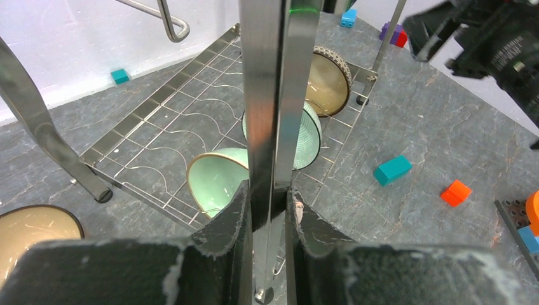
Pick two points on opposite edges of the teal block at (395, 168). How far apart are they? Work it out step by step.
Real size ≈ 5.6 cm
Edge pixels: (376, 179), (408, 161)
Apparent size = √((408 - 376)² + (179 - 161)²) = 37 px
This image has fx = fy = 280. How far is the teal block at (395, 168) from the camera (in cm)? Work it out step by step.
Depth = focal length × real size / apparent size = 280 × 5.6 / 37 = 42.4 cm
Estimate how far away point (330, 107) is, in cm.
42.4
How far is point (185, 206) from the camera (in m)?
0.387
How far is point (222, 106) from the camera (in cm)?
49.9
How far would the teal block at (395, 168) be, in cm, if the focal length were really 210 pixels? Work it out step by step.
Depth = focal length × real size / apparent size = 210 × 5.6 / 37 = 31.8 cm
